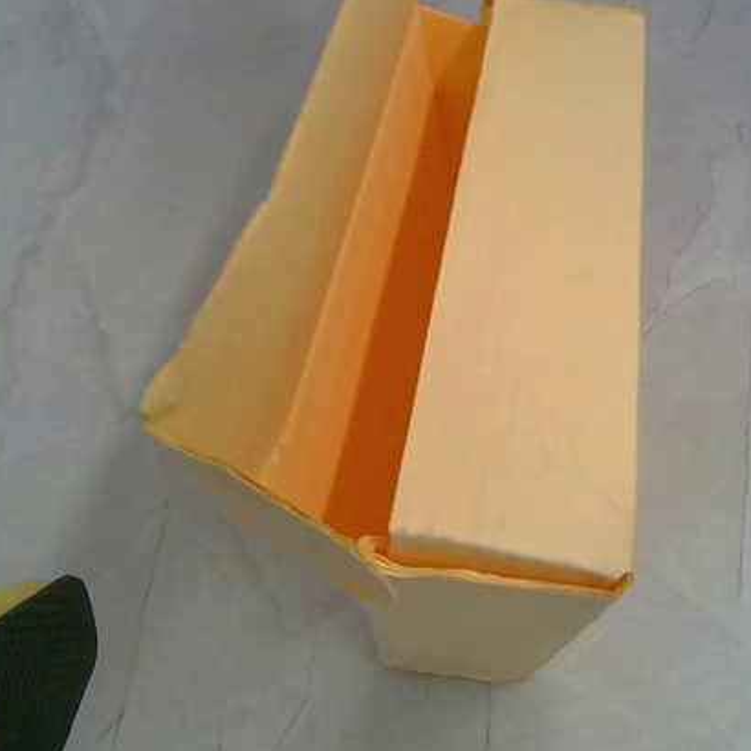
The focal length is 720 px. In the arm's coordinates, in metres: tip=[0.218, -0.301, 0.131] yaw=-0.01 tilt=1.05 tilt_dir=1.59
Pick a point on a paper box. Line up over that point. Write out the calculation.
Paper box: pixel (530, 275)
Where the gripper would land: (463, 728)
Offset right in the image ≈ 0.017 m
Offset up in the image ≈ 0.066 m
Image right, in the arm's axes = (cos(yaw), sin(yaw)) = (cos(-0.01), sin(-0.01)) = (1.000, -0.010)
Image up, in the arm's axes = (-sin(yaw), cos(yaw)) = (0.010, 1.000)
Move = offset right × image right + offset up × image up = 0.017 × (1.000, -0.010) + 0.066 × (0.010, 1.000) = (0.018, 0.066) m
Goal = tip + move = (0.218, -0.301) + (0.018, 0.066) = (0.236, -0.235) m
Distance to move = √(0.018² + 0.066²) = 0.068 m
Lined up before the move (within 0.02 m)? 0.068 ≥ 0.02, so no
